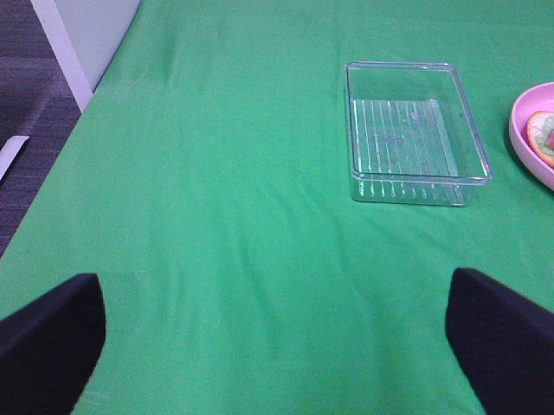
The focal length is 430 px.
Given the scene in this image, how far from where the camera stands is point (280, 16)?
0.70m

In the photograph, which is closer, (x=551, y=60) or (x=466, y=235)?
(x=466, y=235)

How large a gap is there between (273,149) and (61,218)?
0.24m

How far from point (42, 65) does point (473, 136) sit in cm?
196.6

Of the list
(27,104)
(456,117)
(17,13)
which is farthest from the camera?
(17,13)

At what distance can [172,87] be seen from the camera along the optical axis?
58.2 cm

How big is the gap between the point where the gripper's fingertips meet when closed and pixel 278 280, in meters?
0.28

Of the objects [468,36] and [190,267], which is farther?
[468,36]

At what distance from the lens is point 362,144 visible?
512mm

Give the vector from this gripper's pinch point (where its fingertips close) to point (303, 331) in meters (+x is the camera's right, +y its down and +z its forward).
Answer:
(0.024, 0.090, 0.244)

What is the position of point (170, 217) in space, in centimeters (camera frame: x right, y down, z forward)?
(-10.9, 3.0, 44.2)

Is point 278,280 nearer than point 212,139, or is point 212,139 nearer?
point 278,280

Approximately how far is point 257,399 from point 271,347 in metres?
0.04

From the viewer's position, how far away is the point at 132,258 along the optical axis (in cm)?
41.0

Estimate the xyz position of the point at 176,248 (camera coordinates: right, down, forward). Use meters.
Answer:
(-0.097, 0.059, 0.417)

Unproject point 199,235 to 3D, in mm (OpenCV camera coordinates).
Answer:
(-76, 47, 427)

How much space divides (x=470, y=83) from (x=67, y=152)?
525 millimetres

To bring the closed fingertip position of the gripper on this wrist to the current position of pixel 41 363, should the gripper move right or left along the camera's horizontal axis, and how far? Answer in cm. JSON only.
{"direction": "left", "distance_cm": 4.9}

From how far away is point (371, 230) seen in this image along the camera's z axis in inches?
17.00

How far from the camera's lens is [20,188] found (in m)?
1.44

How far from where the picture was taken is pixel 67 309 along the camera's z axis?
100 millimetres

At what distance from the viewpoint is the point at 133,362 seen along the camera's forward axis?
34.9 cm

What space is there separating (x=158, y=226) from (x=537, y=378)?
388 mm

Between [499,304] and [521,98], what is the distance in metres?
0.50

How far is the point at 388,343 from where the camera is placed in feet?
1.18

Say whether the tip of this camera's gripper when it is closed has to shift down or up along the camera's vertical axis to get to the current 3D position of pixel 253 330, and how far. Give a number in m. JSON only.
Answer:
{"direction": "down", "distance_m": 0.090}

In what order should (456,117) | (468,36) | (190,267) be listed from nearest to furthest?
(190,267), (456,117), (468,36)
